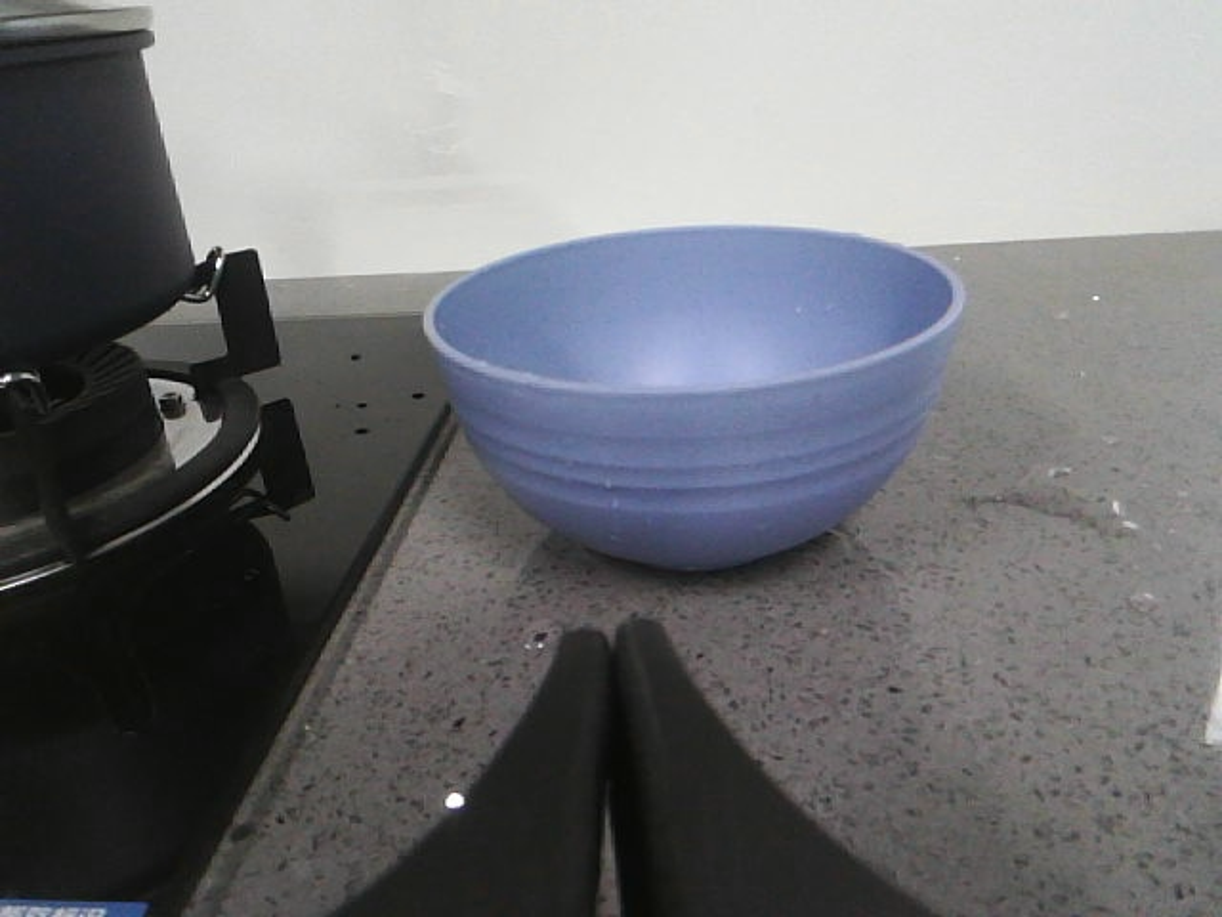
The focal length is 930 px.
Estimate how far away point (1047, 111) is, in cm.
54.4
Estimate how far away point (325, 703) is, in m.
0.23
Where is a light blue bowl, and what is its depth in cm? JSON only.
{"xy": [694, 396], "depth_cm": 20.2}
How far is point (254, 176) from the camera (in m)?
0.56
